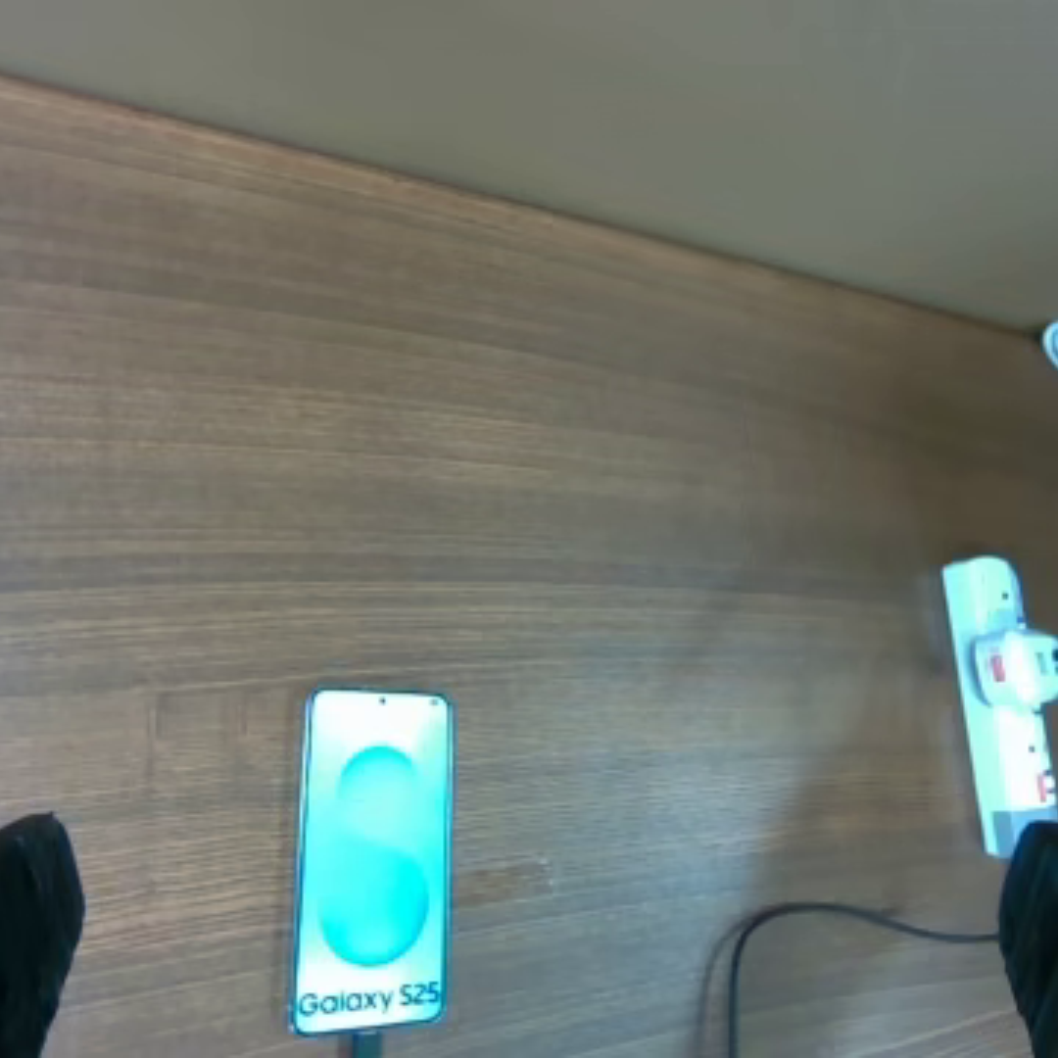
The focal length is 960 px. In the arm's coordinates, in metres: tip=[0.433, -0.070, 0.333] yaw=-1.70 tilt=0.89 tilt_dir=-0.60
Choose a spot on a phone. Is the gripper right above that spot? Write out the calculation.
Phone: at (380, 733)
Going straight down, the gripper lands at: (130, 842)
Error right in the picture ~ 0.101 m
Error up in the picture ~ 0.049 m
Picture right, in the arm's axes = (cos(yaw), sin(yaw)) = (cos(-1.70), sin(-1.70)) = (-0.129, -0.992)
Picture up, in the arm's axes = (-sin(yaw), cos(yaw)) = (0.992, -0.129)
Move = error right * picture right + error up * picture up = 0.101 * (-0.129, -0.992) + 0.049 * (0.992, -0.129) = (0.036, -0.107) m
New position = tip + move = (0.433, -0.070) + (0.036, -0.107) = (0.469, -0.177) m
Distance to move = sqrt(0.036**2 + (-0.107)**2) = 0.113 m
Lined up (within 0.02 m)? 0.113 >= 0.02, so no
